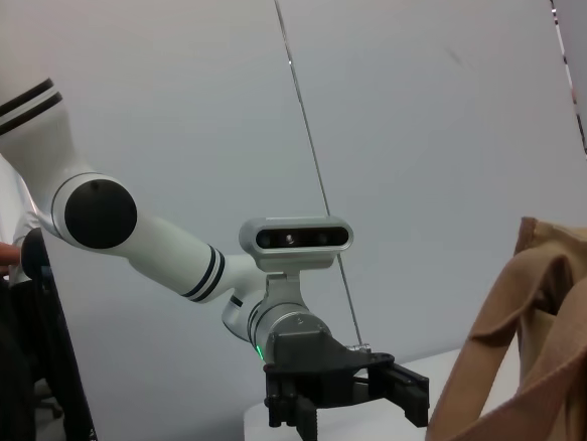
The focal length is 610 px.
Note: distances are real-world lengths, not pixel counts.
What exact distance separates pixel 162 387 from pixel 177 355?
1.95 inches

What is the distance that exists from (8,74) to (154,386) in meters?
0.543

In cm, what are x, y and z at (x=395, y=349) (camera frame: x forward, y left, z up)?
(93.2, -15.5, -19.8)

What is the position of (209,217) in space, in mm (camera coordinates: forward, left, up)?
(888, 122, 4)

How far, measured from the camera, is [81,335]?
867mm

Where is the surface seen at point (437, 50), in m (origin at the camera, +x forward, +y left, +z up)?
(0.928, -0.217, 0.255)

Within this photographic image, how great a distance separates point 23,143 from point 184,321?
17.88 inches

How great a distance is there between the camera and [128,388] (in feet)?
2.874

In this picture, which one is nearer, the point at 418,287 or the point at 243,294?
the point at 243,294

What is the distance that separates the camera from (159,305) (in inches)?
34.56

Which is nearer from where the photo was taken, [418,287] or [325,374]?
[325,374]

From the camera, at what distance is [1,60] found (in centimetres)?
46.2

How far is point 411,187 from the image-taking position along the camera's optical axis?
0.928m

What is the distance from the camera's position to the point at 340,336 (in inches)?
36.21

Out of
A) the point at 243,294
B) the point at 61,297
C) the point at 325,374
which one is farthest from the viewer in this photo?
the point at 61,297

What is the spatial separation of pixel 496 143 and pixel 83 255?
2.092ft

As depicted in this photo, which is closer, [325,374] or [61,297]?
[325,374]

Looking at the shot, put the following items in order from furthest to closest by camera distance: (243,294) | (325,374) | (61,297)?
1. (61,297)
2. (243,294)
3. (325,374)

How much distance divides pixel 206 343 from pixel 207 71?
394 millimetres

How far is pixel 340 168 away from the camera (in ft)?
2.991

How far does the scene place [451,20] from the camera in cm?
93.0

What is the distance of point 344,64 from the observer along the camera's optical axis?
35.76 inches

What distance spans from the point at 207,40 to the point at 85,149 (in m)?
0.233
